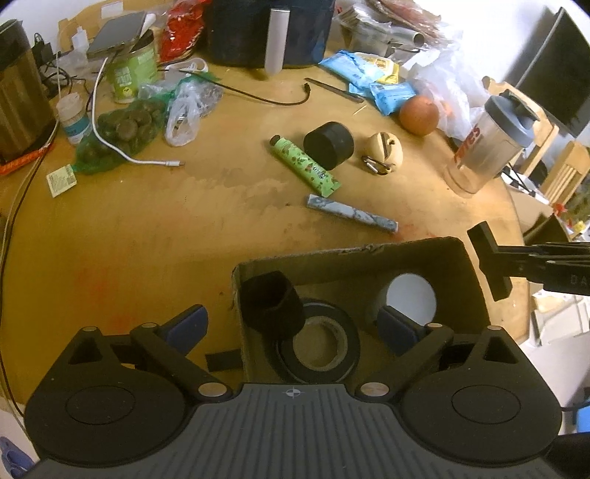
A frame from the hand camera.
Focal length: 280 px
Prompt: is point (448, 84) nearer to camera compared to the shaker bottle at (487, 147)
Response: No.

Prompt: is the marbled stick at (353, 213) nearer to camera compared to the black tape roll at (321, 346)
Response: No.

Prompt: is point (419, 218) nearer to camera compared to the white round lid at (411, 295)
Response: No.

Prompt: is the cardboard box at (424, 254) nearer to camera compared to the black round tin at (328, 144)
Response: Yes.

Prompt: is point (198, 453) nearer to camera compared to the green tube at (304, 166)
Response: Yes.

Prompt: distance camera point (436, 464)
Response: Approximately 3.4 centimeters.

